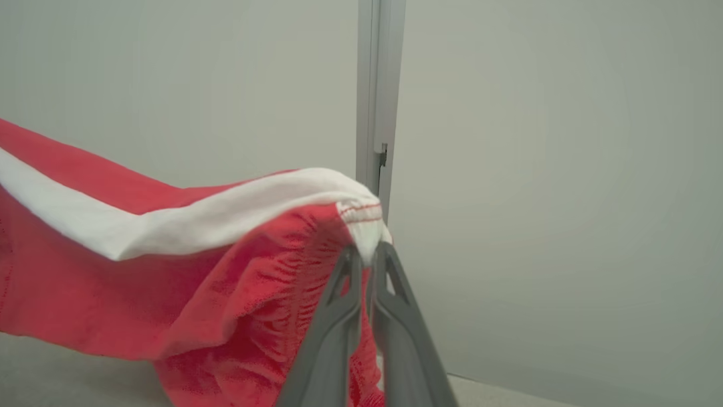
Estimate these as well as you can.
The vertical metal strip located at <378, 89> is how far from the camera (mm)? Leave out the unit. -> 478
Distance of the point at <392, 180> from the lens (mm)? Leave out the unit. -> 513
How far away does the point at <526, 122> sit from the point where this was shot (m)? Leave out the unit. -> 0.419
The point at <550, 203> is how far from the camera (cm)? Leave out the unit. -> 44.4
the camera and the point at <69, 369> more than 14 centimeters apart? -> Yes.
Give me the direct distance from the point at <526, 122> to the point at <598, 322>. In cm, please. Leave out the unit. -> 32.6
